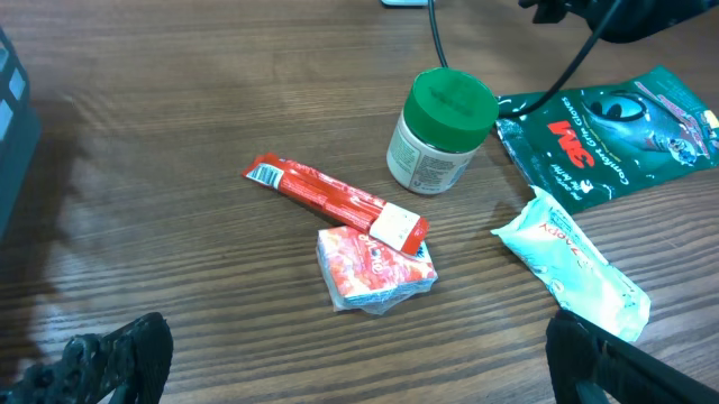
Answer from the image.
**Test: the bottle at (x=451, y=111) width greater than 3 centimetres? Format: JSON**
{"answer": true}

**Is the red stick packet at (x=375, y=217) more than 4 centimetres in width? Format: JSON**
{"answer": false}

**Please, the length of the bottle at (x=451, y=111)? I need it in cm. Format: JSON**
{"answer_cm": 10.1}

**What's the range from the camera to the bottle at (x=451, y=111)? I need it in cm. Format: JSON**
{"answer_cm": 25.5}

